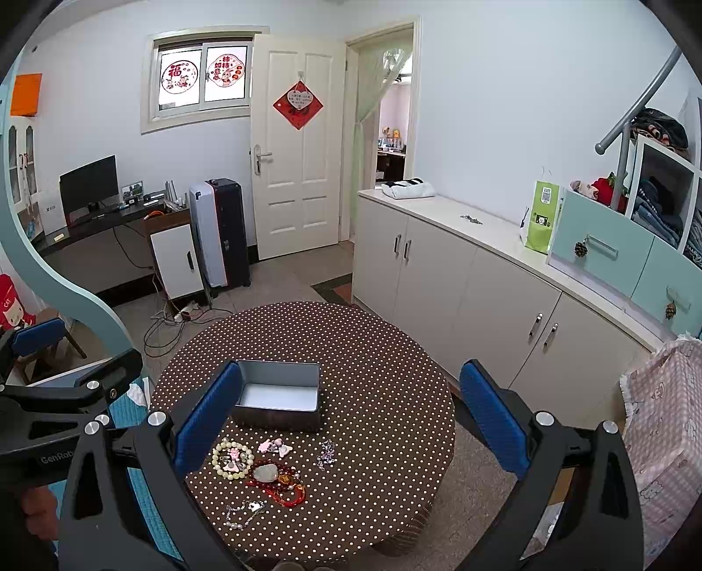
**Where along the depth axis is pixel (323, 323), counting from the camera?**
Somewhere near 62.2 centimetres.

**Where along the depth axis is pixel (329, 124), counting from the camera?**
Somewhere near 206.3 centimetres.

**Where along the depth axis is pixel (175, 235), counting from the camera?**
Somewhere near 134.7 centimetres.

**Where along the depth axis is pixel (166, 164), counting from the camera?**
Somewhere near 155.7 centimetres.

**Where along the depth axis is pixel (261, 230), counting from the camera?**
Somewhere near 223.3 centimetres.

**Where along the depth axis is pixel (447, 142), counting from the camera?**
Somewhere near 139.9 centimetres.

